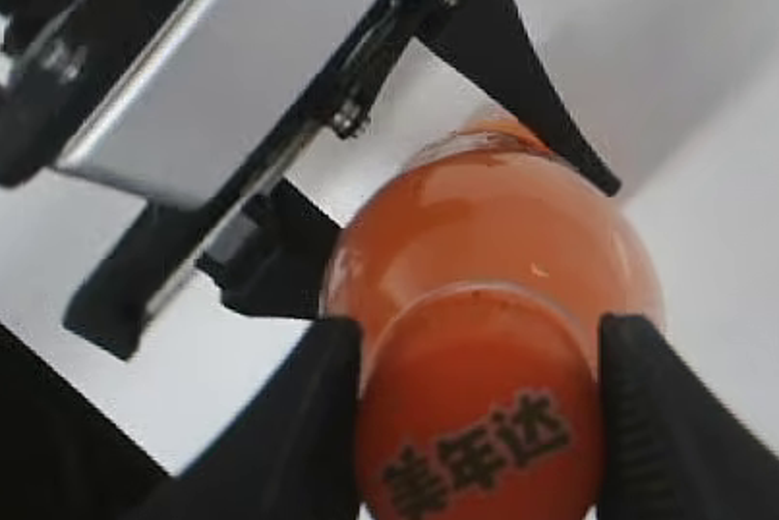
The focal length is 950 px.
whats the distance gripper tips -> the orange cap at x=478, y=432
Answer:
14 mm.
